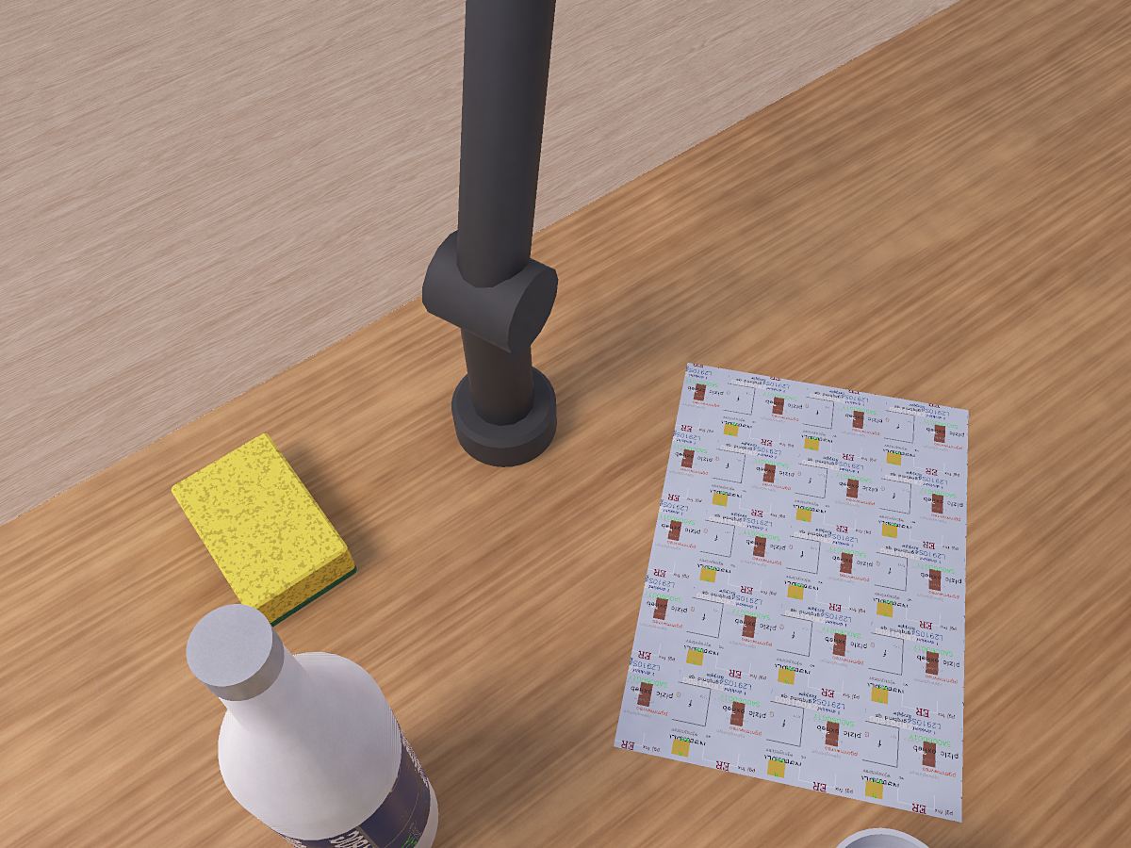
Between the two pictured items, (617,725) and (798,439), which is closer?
(617,725)

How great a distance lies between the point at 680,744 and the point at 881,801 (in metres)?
0.124

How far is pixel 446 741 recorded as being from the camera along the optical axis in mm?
641

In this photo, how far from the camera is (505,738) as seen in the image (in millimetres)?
641

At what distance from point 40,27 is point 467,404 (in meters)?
1.937

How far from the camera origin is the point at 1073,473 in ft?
2.412

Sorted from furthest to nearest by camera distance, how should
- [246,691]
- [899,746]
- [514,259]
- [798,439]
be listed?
[798,439] > [899,746] > [514,259] > [246,691]

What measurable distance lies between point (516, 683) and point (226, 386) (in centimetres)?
115.5

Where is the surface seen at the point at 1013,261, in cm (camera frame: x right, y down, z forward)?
(36.5, -13.2, 84.0)

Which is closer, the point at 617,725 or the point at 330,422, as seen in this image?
the point at 617,725

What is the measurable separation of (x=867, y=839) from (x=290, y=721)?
1.027 ft

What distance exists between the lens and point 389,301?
1.757m

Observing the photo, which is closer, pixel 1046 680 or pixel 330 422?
pixel 1046 680

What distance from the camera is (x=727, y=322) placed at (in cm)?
81.1

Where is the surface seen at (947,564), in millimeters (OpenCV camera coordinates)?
(259, 95, 699)

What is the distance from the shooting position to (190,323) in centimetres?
173.6

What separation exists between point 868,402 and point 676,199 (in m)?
0.247

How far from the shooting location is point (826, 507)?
0.723 m

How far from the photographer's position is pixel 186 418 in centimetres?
163.6

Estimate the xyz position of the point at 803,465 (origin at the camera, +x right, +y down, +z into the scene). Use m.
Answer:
(0.171, 0.030, 0.741)

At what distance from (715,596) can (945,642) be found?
0.493 ft

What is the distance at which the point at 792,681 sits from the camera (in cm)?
65.8

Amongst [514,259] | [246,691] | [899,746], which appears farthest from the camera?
[899,746]
